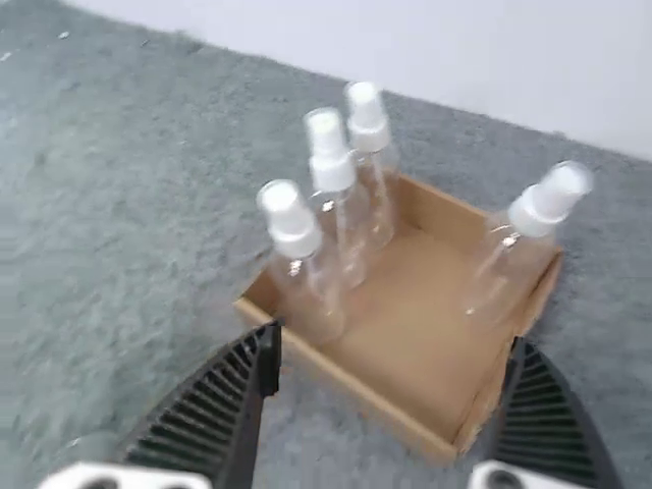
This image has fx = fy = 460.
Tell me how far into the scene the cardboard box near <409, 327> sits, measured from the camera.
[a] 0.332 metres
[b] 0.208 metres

[a] 0.332 metres

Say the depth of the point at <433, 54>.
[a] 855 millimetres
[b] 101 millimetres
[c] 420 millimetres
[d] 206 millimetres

[c] 420 millimetres

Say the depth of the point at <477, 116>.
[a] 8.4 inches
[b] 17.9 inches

[b] 17.9 inches

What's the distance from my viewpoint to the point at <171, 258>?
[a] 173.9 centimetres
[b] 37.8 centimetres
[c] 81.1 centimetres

[b] 37.8 centimetres

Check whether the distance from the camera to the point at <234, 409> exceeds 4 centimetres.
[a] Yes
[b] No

[a] Yes

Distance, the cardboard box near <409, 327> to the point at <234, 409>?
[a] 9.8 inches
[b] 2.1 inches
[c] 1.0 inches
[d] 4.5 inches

[a] 9.8 inches

